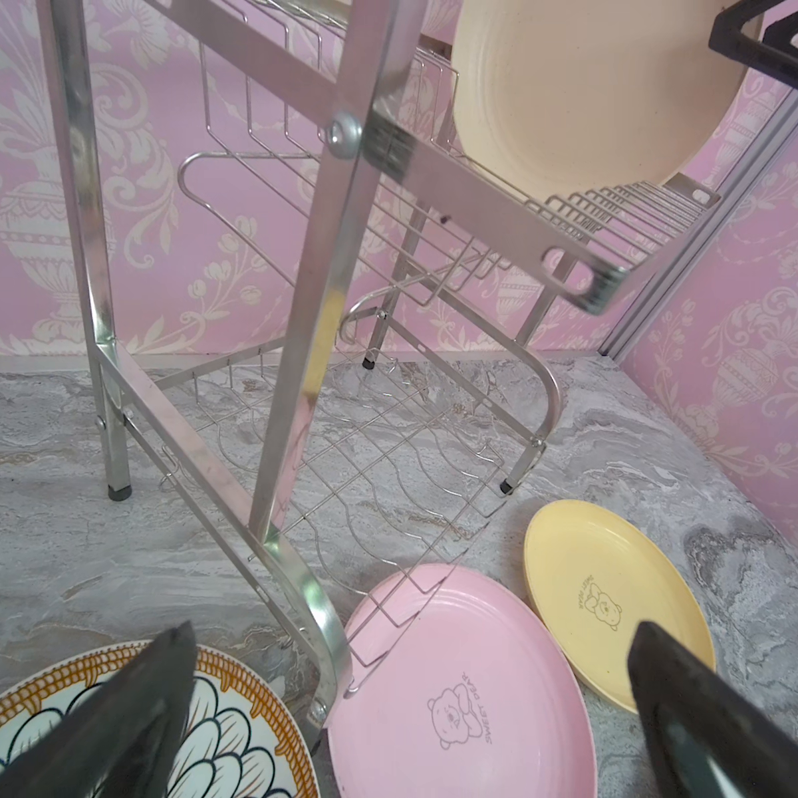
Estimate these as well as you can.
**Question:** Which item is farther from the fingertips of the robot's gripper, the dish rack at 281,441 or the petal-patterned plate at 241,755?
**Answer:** petal-patterned plate

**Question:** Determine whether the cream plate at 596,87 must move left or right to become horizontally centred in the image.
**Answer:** left

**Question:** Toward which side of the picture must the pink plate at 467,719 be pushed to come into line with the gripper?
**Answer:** left

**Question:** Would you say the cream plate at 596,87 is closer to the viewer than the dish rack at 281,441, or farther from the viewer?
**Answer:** farther

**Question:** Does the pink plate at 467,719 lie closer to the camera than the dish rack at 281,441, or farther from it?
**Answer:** farther

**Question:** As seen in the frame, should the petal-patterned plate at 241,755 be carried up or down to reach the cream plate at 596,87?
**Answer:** up

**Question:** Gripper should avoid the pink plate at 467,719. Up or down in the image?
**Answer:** up

